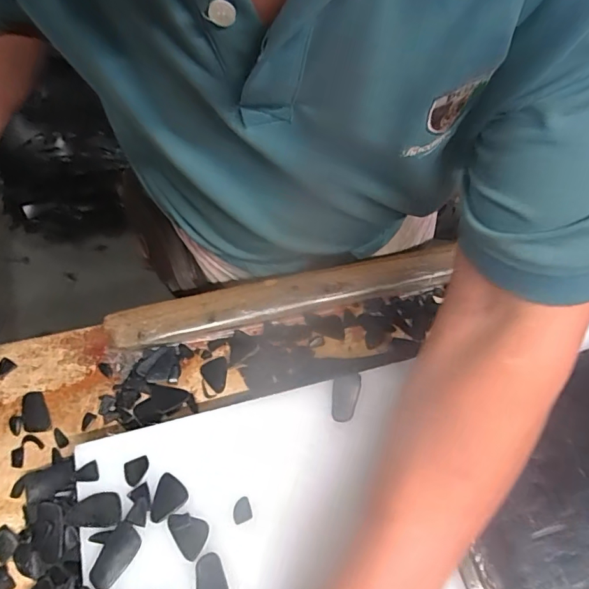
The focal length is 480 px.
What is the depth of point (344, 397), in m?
0.365
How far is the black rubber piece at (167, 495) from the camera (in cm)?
32.6
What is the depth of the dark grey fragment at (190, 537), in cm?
31.8
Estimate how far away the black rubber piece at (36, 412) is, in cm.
37.6
